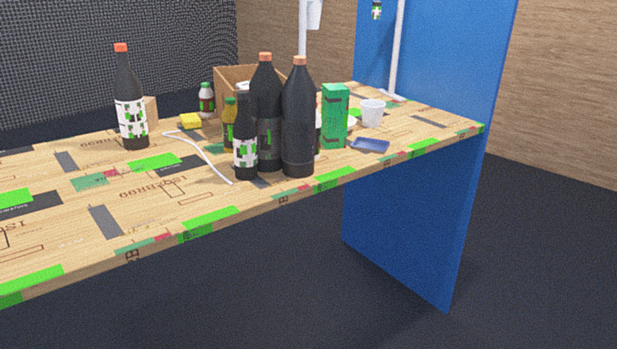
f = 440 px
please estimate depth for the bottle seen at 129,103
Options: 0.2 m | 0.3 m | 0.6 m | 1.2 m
1.2 m
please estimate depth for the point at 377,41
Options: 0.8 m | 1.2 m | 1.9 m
1.9 m
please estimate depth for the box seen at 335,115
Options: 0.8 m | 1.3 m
1.3 m
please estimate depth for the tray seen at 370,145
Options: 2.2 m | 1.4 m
1.4 m
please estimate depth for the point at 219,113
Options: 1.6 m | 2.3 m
1.6 m
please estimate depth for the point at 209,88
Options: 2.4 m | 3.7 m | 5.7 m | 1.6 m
1.6 m
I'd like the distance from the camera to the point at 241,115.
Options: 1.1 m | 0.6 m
1.1 m
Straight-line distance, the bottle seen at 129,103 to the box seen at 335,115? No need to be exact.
0.6 m.
